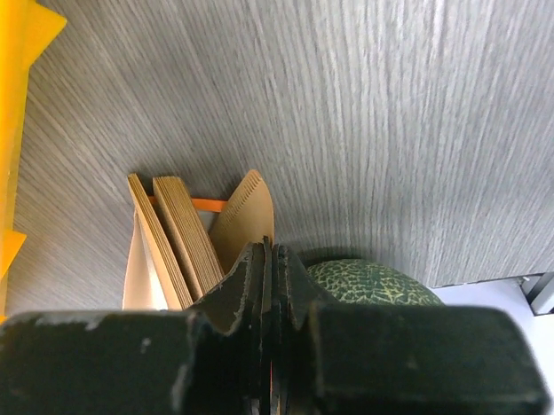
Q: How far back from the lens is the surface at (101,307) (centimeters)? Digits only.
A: 27.0
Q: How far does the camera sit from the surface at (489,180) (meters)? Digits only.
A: 0.176
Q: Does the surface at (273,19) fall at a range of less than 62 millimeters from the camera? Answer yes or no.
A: No.
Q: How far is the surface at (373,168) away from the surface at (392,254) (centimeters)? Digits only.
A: 8.4
